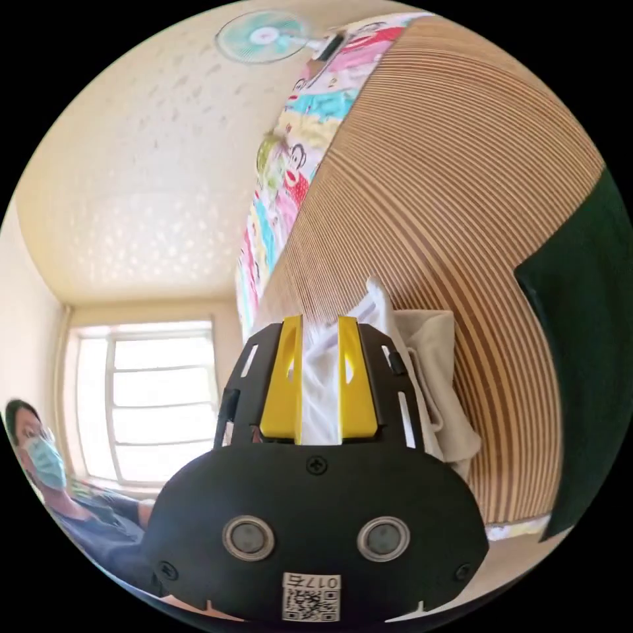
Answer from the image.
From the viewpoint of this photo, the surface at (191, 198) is 37.4 inches away.
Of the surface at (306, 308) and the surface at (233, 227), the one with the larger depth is the surface at (233, 227).
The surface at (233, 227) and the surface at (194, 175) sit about 20.7 inches from each other.
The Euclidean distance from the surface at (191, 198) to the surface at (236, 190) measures 13.1 inches.
